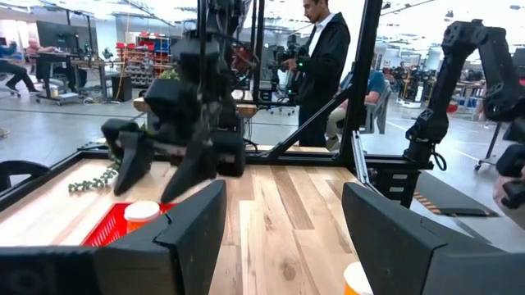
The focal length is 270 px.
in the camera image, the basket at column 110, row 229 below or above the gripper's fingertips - below
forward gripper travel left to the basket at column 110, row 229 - 21.1 cm
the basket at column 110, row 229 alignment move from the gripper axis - left: 22.7 cm and down: 17.6 cm
